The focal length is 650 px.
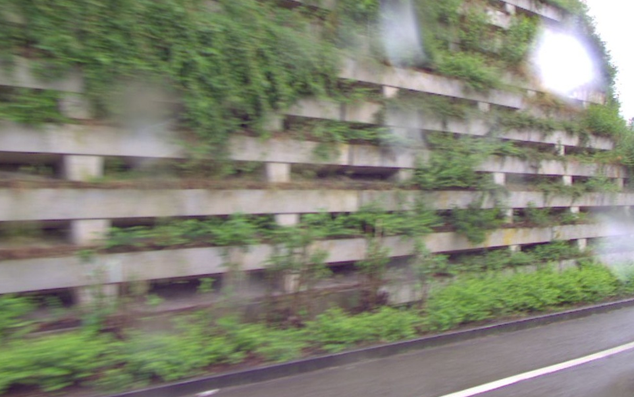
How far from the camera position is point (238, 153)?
24.1 ft

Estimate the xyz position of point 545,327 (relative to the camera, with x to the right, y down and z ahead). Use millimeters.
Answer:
(2889, 1564, 8289)

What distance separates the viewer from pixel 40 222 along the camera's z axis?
19.3 feet

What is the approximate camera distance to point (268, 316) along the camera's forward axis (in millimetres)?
6671

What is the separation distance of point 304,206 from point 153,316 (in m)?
2.54

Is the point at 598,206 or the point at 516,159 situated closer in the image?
the point at 516,159

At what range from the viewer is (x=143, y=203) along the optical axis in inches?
252

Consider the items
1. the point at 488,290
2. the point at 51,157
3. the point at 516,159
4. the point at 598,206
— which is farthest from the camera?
the point at 598,206

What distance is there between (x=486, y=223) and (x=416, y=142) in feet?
5.30

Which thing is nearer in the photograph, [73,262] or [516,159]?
[73,262]

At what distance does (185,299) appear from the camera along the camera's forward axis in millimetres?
6724

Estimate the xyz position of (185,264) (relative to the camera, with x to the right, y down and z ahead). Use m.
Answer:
(-1.32, 0.63, 6.51)

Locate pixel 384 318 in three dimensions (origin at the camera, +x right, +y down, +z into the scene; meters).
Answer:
(0.74, 1.27, 7.18)

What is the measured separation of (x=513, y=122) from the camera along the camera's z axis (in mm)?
11422

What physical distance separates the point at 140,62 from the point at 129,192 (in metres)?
1.25

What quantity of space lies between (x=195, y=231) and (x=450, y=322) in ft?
10.2

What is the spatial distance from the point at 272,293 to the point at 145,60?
8.97 feet

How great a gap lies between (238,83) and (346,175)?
1965 millimetres

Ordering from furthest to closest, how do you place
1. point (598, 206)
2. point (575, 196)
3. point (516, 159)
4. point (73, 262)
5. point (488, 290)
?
point (598, 206)
point (575, 196)
point (516, 159)
point (488, 290)
point (73, 262)

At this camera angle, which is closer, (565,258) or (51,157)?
(51,157)

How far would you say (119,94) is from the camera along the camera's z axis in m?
6.39

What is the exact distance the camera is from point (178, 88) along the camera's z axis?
22.5ft

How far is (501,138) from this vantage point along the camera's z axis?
1122cm
